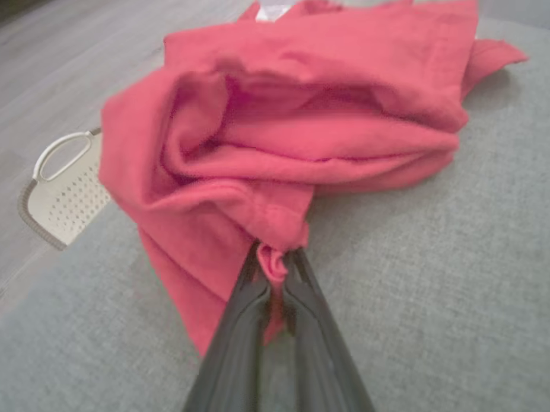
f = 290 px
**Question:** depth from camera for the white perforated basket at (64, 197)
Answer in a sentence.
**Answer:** That's 19.7 inches.

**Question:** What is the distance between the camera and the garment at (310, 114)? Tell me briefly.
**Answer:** Around 4.3 inches.

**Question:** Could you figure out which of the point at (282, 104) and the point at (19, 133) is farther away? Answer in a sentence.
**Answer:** I think the point at (19, 133).

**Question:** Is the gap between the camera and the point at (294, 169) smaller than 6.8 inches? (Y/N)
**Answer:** Y

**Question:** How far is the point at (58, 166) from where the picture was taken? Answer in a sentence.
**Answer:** It's 20.4 inches away.

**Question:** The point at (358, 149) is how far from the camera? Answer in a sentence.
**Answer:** That's 4.1 inches.

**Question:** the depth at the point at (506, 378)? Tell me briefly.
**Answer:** 3.0 inches, roughly.

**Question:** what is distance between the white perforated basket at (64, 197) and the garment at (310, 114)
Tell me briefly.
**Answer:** Estimated: 21.6 inches.

